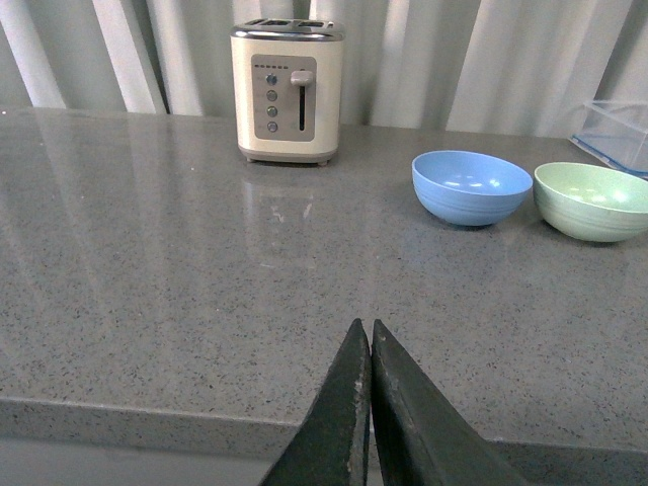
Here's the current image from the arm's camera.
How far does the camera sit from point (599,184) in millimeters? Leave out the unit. 486
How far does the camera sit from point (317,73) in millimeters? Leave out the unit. 511
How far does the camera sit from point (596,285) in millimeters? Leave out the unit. 373
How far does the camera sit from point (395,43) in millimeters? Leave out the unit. 703
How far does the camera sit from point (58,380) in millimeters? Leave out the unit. 263
